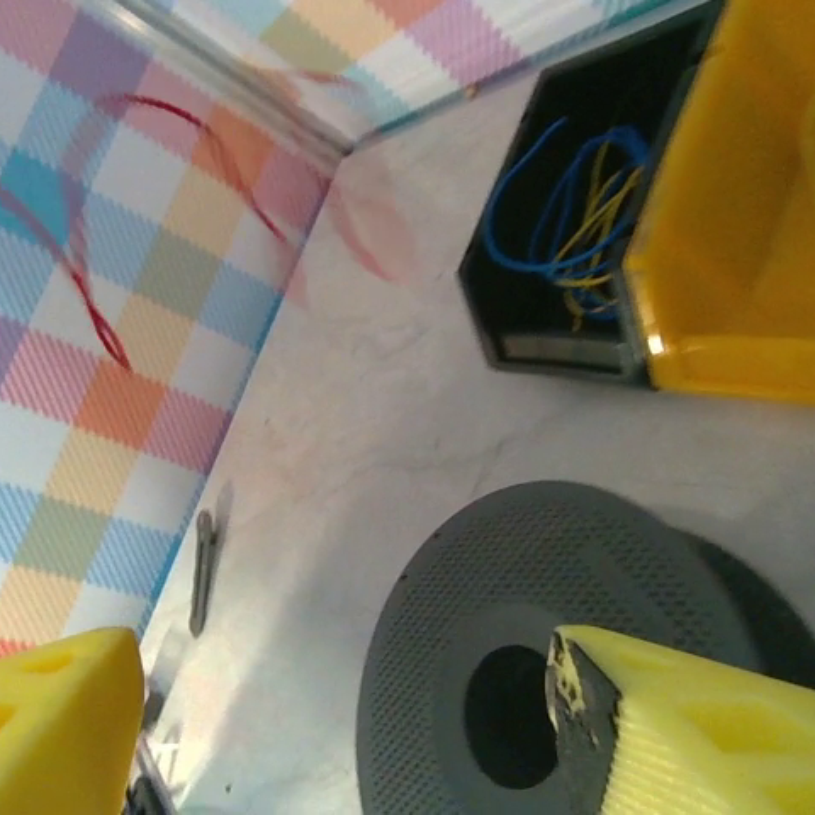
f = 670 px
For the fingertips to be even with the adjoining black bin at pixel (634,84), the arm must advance 35 centimetres.
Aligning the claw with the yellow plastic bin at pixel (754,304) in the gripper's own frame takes 20 centimetres right and 2 centimetres down.
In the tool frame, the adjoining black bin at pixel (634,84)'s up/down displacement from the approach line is 7 centimetres up.
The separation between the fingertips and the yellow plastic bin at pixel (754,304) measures 31 centimetres.
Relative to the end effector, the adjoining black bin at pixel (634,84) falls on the right.
